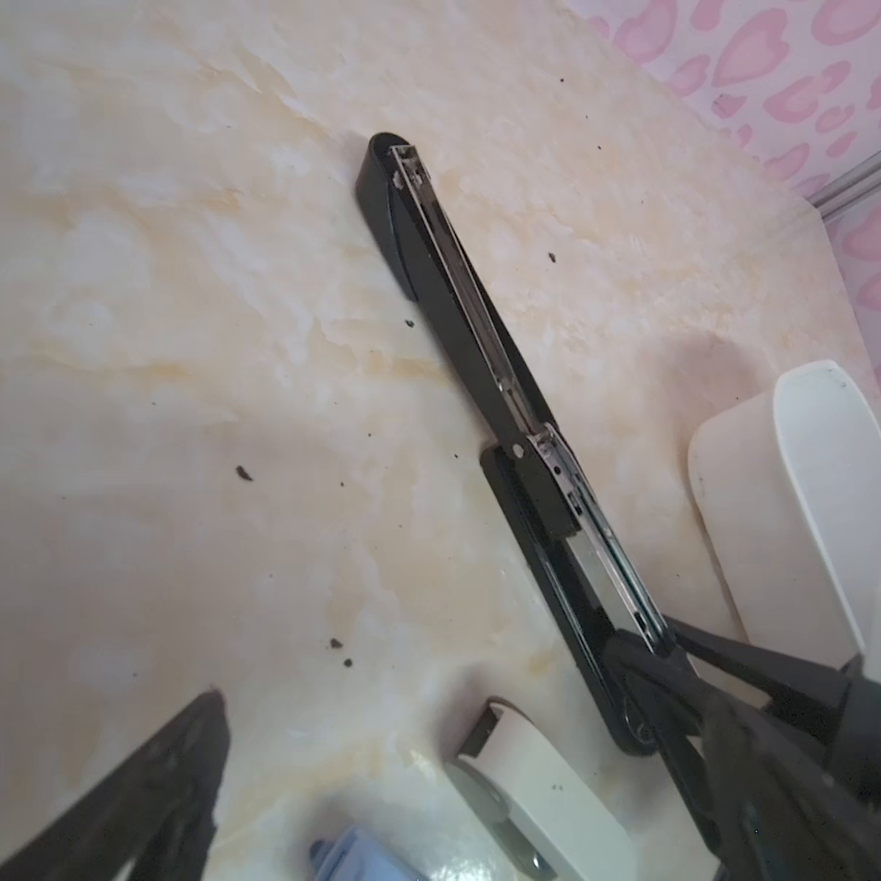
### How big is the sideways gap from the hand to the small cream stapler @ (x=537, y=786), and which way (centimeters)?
2.6 centimeters to the right

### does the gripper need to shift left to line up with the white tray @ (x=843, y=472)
no

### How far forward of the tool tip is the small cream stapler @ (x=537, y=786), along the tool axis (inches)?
approximately 1.4 inches

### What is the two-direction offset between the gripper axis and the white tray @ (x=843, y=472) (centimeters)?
29.0 centimeters to the right, then 9.7 centimeters down

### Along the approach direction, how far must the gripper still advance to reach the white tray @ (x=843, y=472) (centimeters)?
approximately 25.3 centimeters

